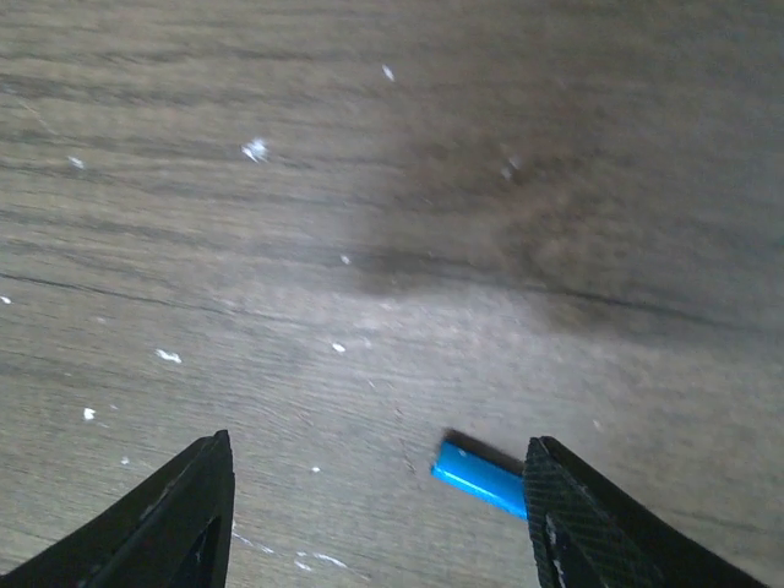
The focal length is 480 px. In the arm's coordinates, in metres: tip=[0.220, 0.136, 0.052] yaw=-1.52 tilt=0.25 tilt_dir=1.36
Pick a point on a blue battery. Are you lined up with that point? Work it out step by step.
Blue battery: pixel (463, 471)
Going straight down, the gripper lands at: (434, 365)
Offset right in the image ≈ 0.011 m
Offset up in the image ≈ -0.030 m
Image right, in the arm's axes = (cos(yaw), sin(yaw)) = (cos(-1.52), sin(-1.52)) = (0.051, -0.999)
Image up, in the arm's axes = (-sin(yaw), cos(yaw)) = (0.999, 0.051)
Move = offset right × image right + offset up × image up = 0.011 × (0.051, -0.999) + (-0.030) × (0.999, 0.051) = (-0.029, -0.013) m
Goal = tip + move = (0.220, 0.136) + (-0.029, -0.013) = (0.191, 0.123) m
Length of the move = √((-0.029)² + (-0.013)²) = 0.032 m
Lined up (within 0.02 m)? 0.032 ≥ 0.02, so no
